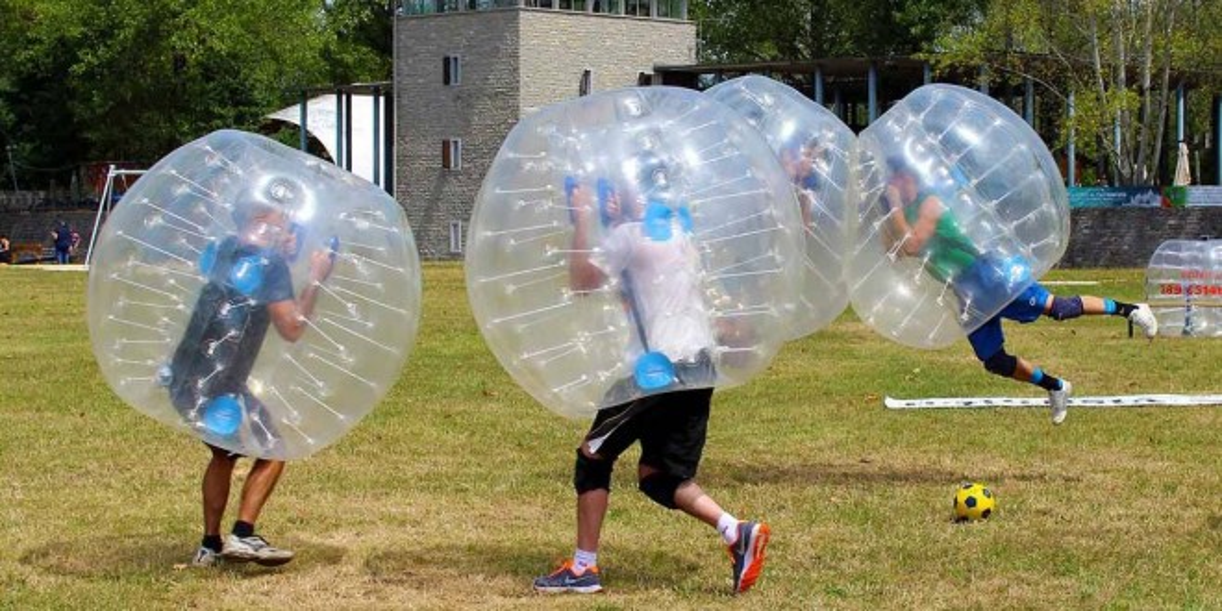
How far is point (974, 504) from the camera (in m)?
9.27
